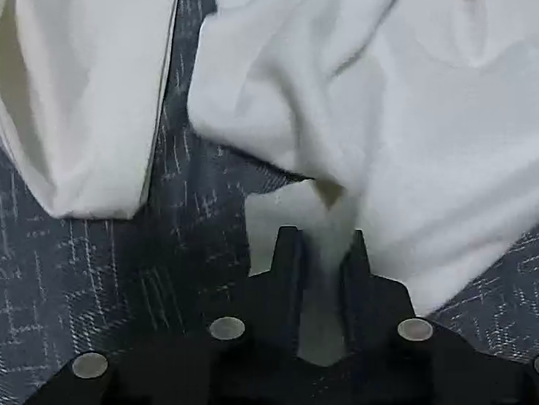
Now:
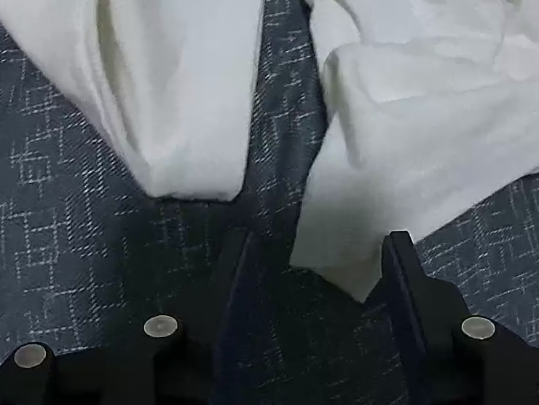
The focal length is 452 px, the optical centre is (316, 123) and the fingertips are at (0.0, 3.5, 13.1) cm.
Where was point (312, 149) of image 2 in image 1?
[220, 161]
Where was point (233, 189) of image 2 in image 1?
[131, 206]
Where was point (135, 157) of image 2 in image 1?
[39, 178]
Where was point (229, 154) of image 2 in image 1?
[129, 170]
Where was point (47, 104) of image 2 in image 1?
out of view
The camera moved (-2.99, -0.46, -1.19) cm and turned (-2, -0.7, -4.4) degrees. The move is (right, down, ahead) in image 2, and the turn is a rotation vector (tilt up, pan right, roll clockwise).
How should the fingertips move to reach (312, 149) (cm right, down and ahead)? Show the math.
In image 1: (220, 161)
Lens distortion: small
With the camera's turn undone = (220, 161) rotated by (2, 0.7, 4.4) degrees = (224, 138)
Parallax in x = 224 − 312 = -88 px
Pixels from centre = 224 − 316 = -92 px
Depth = (focal length × move right − pixels from centre × move ahead) / parallax = (452 × (-2.99) − (-92) × (-1.19)) / (-88) = (-1351.48 − 109.48) / (-88) = -1460.96 / (-88) = 16.6 cm
Right of the camera = (x − centre x) × depth / focal length = (312 − 316) × 16.6 / 452 = -0.1 cm
Down from the camera = (y − centre y) × depth / focal length = (149 − 123) × 16.6 / 452 = 1.0 cm
Offset = (right, down, depth) − fingertips = (-0.1, 1.0, 16.6) − (0.0, 3.5, 13.1) = (-0.1, -2.5, 3.5) cm
Between the fingers? no
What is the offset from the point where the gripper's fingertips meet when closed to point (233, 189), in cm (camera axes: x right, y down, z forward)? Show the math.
In image 1: (131, 206)
Lens distortion: too large to triangulate
Depth by eye ≈ 14.7 cm
Right of the camera = (x − centre x) × depth / focal length = (233 − 316) × 14.7 / 452 = -2.7 cm
Down from the camera = (y − centre y) × depth / focal length = (189 − 123) × 14.7 / 452 = 2.1 cm
Offset = (right, down, depth) − fingertips = (-2.7, 2.1, 14.7) − (0.0, 3.5, 13.1) = (-2.7, -1.4, 1.6) cm
Between the fingers? no
